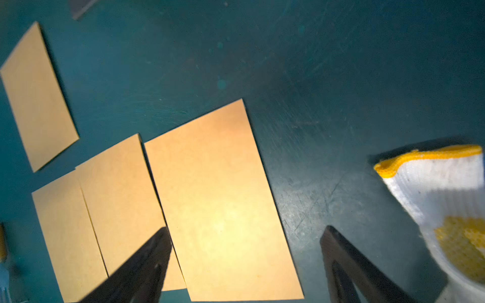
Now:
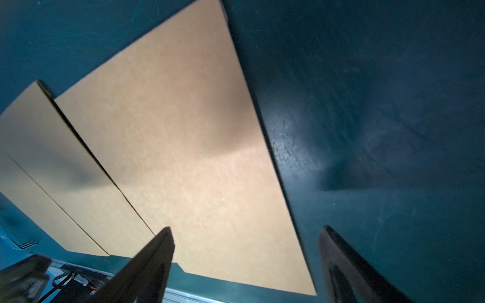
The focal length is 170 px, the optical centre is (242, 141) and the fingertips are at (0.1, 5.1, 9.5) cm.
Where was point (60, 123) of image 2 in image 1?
[140, 158]
